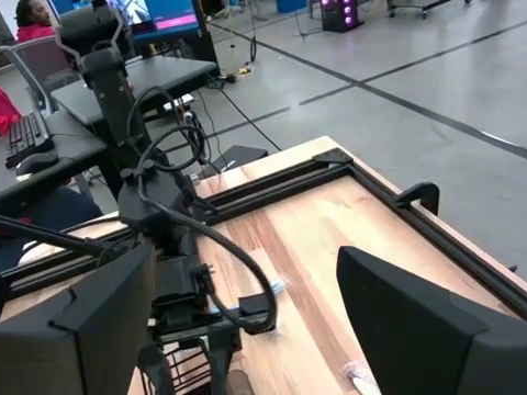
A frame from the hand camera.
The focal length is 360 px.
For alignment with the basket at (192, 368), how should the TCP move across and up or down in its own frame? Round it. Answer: left 1 inch, then down 12 inches
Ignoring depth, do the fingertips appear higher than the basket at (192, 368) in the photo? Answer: yes
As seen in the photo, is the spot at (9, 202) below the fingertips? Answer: no
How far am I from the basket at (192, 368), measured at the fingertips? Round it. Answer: 16 inches
